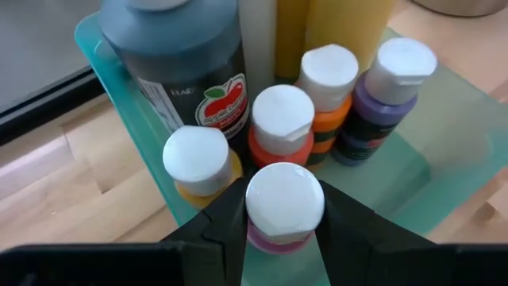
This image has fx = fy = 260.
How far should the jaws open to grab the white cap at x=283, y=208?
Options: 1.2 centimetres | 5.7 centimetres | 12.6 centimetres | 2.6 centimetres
2.6 centimetres
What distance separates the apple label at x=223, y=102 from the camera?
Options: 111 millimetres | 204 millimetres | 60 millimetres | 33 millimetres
111 millimetres
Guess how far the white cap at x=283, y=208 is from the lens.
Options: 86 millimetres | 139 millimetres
86 millimetres
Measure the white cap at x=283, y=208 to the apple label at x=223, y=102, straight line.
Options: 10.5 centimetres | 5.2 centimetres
5.2 centimetres
